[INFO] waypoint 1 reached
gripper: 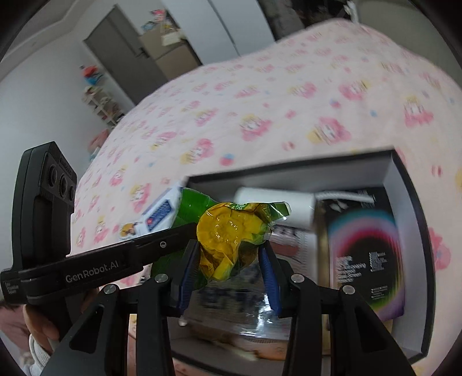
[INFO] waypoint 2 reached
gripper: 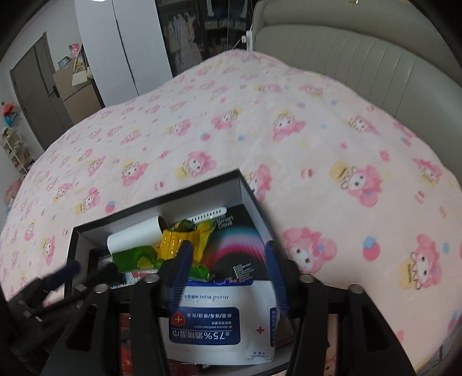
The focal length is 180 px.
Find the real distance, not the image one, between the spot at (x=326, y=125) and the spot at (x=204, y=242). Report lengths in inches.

13.7 inches

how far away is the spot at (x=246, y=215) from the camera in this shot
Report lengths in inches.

10.7 inches

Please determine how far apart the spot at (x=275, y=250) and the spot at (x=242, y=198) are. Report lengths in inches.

7.2 inches

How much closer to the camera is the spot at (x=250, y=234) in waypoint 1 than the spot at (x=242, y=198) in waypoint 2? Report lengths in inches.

6.8 inches

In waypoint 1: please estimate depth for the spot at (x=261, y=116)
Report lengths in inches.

16.5 inches

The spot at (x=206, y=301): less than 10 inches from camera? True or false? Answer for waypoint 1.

True

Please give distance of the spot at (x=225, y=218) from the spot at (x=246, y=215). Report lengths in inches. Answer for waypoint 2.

1.3 inches

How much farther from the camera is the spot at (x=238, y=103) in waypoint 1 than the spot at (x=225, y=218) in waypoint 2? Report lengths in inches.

8.8 inches

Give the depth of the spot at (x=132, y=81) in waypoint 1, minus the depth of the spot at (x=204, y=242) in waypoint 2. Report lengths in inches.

72.2 inches

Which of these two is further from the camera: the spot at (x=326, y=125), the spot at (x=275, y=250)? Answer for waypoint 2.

The spot at (x=326, y=125)

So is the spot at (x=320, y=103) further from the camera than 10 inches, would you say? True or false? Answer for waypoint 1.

True

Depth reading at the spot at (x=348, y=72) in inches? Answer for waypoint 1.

12.8 inches

